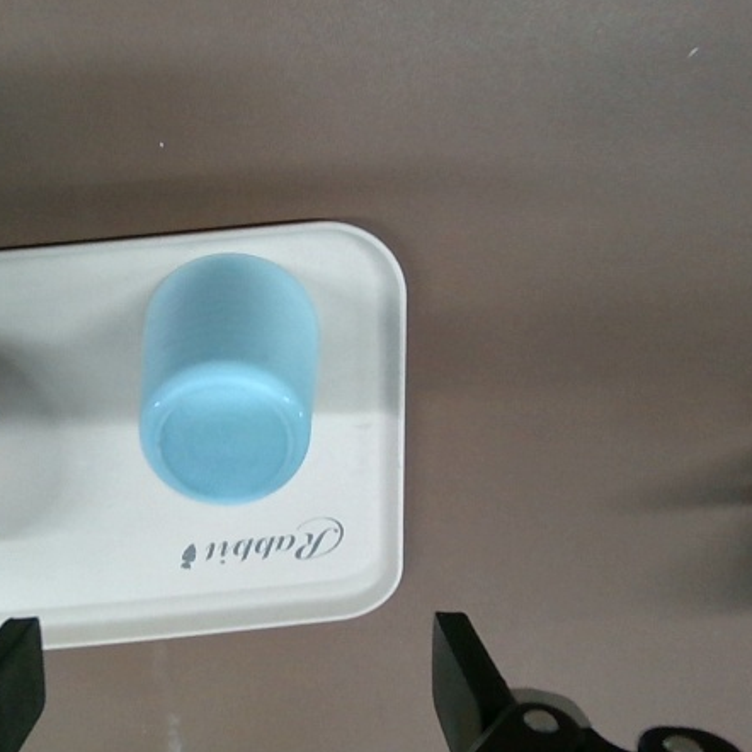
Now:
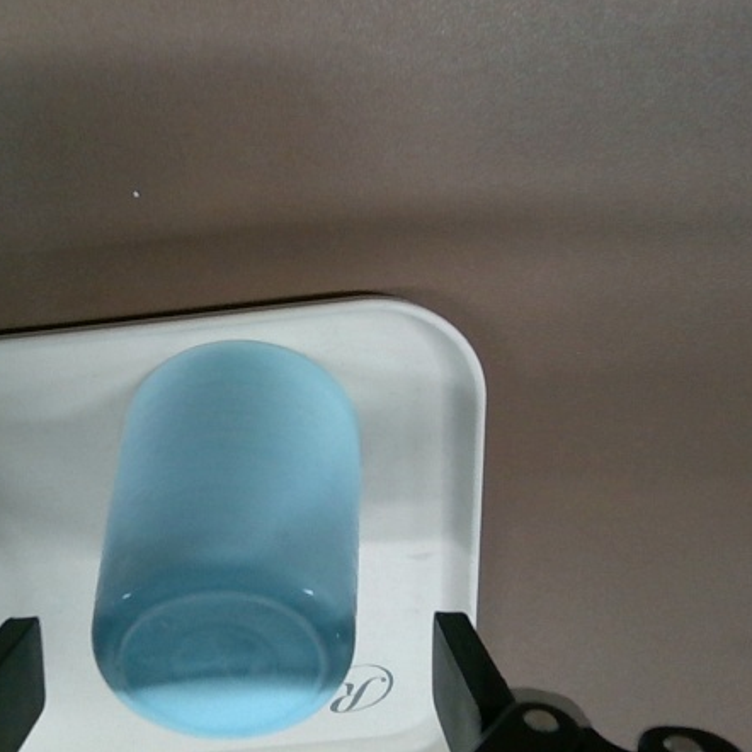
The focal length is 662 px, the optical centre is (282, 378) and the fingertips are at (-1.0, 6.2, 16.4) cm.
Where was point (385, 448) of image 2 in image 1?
[335, 338]
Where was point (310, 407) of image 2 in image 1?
[282, 295]
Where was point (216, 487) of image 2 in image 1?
[221, 331]
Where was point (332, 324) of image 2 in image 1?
[298, 241]
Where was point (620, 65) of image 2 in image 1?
[494, 63]
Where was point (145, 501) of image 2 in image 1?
[171, 343]
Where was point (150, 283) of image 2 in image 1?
[167, 209]
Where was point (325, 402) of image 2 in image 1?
[293, 294]
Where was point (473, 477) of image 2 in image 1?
[399, 360]
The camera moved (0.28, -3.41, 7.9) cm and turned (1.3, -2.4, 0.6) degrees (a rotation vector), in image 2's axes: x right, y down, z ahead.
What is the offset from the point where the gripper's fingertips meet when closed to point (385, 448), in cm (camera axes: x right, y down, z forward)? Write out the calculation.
Same point in image 1: (335, 338)
Lens distortion: small
Without the rotation = (335, 338) rotated by (-1.3, 2.4, -0.6) degrees = (363, 352)
Shift in y = 352 − 448 = -96 px
Pixels from centre = 352 − 378 = -26 px
Depth = (focal length × move down − pixels from centre × move ahead) ÷ shift = (662 × (-3.41) − (-26) × 7.9) ÷ (-96) = (-2257.42 − (-205.4)) ÷ (-96) = -2052.02 ÷ (-96) = 21.4 cm
Right of the camera = (x − centre x) × depth ÷ focal length = (385 − 282) × 21.4 ÷ 662 = 3.3 cm
Down from the camera = (y − centre y) × depth ÷ focal length = (448 − 378) × 21.4 ÷ 662 = 2.3 cm
From the fingertips = (right, down, depth) − fingertips = (3.3, 2.3, 21.4) − (-1.0, 6.2, 16.4) = (4.3, -3.9, 5.0) cm
Is that point where the fingertips would close? no
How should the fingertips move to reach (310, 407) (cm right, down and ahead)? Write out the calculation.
Same point in image 1: (282, 295)
Lens distortion: small
Without the rotation = (282, 295) rotated by (-1.3, 2.4, -0.6) degrees = (309, 310)
Shift in y = 310 − 407 = -97 px
Pixels from centre = 310 − 378 = -68 px
Depth = (focal length × move down − pixels from centre × move ahead) ÷ shift = (662 × (-3.41) − (-68) × 7.9) ÷ (-97) = (-2257.42 − (-537.2)) ÷ (-97) = -1720.22 ÷ (-97) = 17.7 cm
Right of the camera = (x − centre x) × depth ÷ focal length = (310 − 282) × 17.7 ÷ 662 = 0.7 cm
Down from the camera = (y − centre y) × depth ÷ focal length = (407 − 378) × 17.7 ÷ 662 = 0.8 cm
From the fingertips = (right, down, depth) − fingertips = (0.7, 0.8, 17.7) − (-1.0, 6.2, 16.4) = (1.7, -5.4, 1.3) cm
Is that point where the fingertips would close? no
